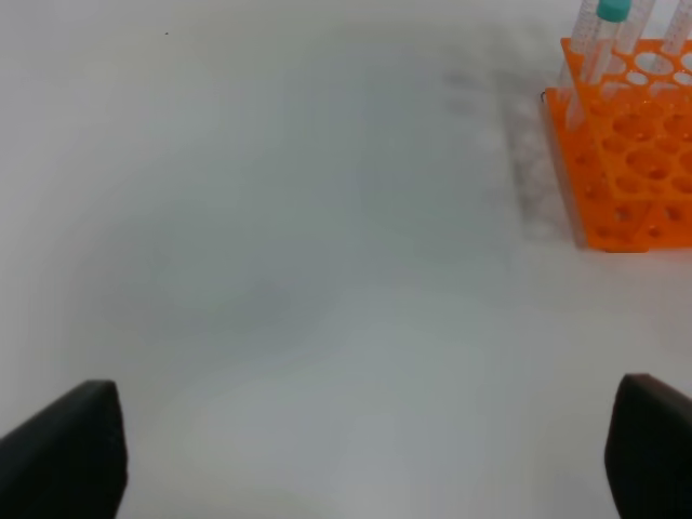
What three-part shift, in the hand's frame, reaches the test tube @ (607,16)?
Answer: right by 177 mm / up by 53 mm / forward by 390 mm
